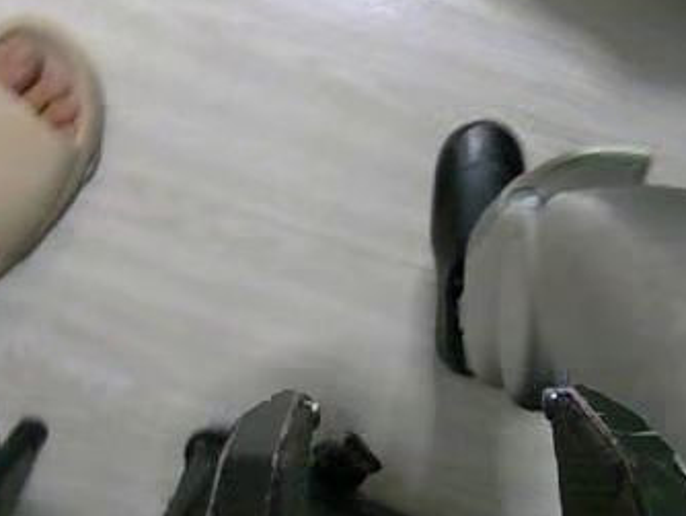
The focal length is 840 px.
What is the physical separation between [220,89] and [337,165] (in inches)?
3.99

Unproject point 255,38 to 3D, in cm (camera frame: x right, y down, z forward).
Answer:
(-6.3, -15.8, 62.4)

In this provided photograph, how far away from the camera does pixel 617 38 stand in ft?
2.020

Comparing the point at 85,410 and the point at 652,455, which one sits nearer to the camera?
the point at 652,455

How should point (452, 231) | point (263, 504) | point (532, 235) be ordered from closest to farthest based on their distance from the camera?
1. point (263, 504)
2. point (532, 235)
3. point (452, 231)

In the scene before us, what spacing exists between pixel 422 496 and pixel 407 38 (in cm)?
35.5

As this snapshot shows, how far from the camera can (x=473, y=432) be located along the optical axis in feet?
2.160

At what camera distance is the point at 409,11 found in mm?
620

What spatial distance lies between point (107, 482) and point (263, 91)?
33.1cm

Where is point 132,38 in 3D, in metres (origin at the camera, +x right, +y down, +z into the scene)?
(-0.151, -0.157, 0.625)

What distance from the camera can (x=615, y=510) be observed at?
0.272ft

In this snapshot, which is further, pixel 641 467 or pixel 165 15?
pixel 165 15

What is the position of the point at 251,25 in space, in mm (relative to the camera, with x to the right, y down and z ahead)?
(-65, -166, 624)

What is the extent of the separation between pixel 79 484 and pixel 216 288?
0.197 metres

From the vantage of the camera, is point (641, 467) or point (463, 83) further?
point (463, 83)

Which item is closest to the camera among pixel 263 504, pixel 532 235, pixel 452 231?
pixel 263 504

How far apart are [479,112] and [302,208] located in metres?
0.149

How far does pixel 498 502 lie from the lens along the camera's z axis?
0.663m

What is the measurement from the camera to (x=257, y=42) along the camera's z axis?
0.625m

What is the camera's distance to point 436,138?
24.79 inches

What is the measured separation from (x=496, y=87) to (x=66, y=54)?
0.311m

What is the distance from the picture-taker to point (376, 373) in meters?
0.654

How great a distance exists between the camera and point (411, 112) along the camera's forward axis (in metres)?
0.628
